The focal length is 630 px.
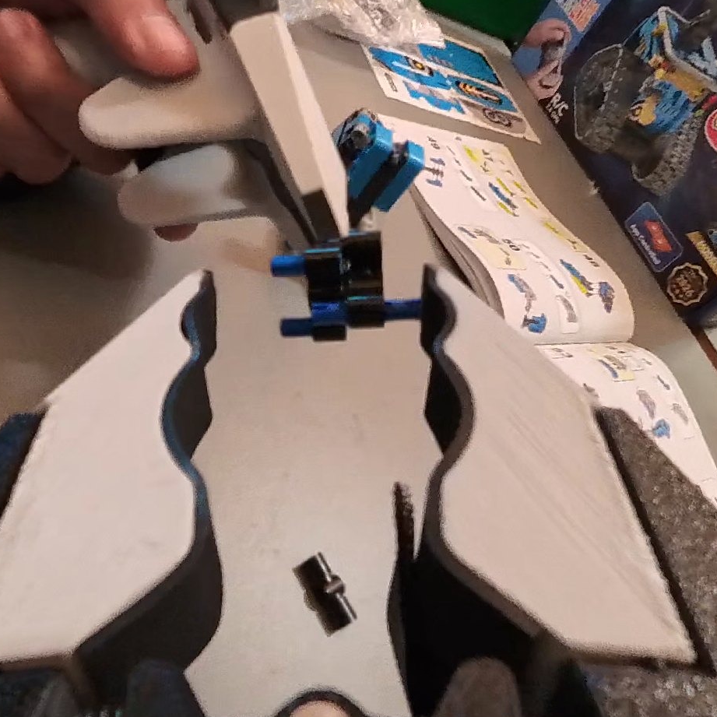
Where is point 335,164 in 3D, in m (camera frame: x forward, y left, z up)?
(0.161, 0.007, 0.051)

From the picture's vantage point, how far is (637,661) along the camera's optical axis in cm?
6.4

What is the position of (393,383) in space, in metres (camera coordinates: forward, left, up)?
(0.287, -0.015, -0.011)

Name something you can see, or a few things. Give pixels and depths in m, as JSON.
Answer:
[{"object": "loose black pin", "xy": [328, 595], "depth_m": 0.208}, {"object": "open instruction booklet", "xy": [526, 263], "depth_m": 0.371}, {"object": "small black-and-blue brick assembly", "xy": [340, 288], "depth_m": 0.140}, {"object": "grey table", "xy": [0, 320], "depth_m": 0.204}]

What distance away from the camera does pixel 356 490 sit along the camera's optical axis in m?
0.244

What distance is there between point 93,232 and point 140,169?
4.5cm

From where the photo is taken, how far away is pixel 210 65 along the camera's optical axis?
0.167m

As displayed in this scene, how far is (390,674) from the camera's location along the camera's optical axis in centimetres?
21.1

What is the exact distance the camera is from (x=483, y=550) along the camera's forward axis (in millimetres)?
73

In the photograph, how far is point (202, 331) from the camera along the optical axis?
11.9 centimetres

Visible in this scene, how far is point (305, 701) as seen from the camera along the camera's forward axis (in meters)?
0.183

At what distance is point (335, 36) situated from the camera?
1.482 feet
